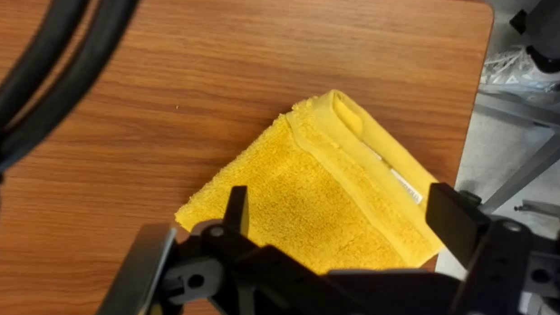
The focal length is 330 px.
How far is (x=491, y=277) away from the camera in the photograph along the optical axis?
0.083 metres

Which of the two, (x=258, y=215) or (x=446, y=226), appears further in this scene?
(x=258, y=215)

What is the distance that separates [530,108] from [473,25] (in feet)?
2.816

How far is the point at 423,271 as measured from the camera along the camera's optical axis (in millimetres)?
97

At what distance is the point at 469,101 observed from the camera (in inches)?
11.05

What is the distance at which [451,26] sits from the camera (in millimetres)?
266

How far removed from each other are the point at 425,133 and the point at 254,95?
15.0 centimetres

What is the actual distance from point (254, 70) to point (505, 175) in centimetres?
109.7

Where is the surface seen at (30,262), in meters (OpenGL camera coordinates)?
(-0.226, -0.095, -0.302)

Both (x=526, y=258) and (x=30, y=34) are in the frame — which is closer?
(x=526, y=258)

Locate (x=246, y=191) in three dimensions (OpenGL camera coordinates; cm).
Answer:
(-1.5, -1.5, -14.7)

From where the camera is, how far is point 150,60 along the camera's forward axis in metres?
0.264

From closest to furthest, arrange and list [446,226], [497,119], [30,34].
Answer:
[446,226], [30,34], [497,119]

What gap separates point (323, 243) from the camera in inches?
11.01

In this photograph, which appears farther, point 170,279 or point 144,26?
point 144,26

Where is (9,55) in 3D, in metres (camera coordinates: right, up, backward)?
(-0.206, 0.078, -0.257)

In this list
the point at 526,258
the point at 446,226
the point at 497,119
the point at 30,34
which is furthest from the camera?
the point at 497,119

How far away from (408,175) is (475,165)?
96.9 cm

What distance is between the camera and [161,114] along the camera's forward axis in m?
0.275

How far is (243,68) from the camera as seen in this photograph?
0.879 feet

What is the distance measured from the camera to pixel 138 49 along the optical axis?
26.1 cm

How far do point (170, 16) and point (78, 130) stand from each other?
4.72 inches
